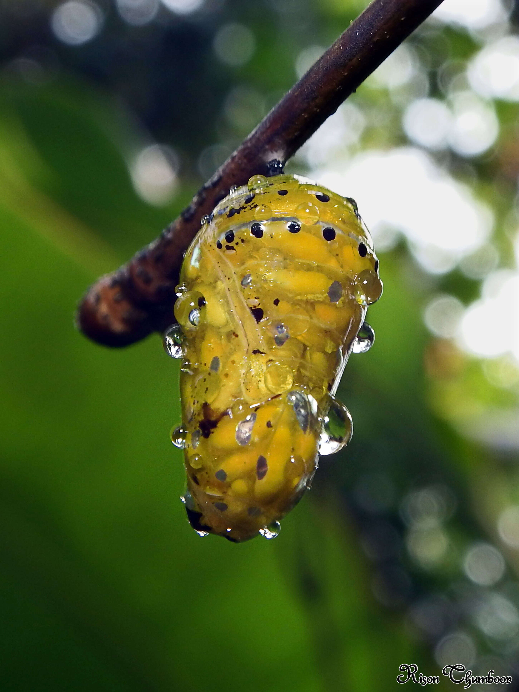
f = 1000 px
Can you measure the clear water bead at pixel (335, 428) to the translucent pupa shell at pixel (266, 347) in millimetres? Use a full sentence.

The Euclidean distance from the clear water bead at pixel (335, 428) to the translucent pupa shell at pixel (266, 347) measures 6 mm.

what is distance of the translucent pupa shell to the camera
Report lengths in millimetres. Use a full sentence.

Measured from the camera, the translucent pupa shell is 53 mm away.

Need depth of pixel (289, 369) from the camera. Report lengths in millimetres. Use a full sentence.

In this image, the depth of pixel (289, 369) is roughly 53 mm.

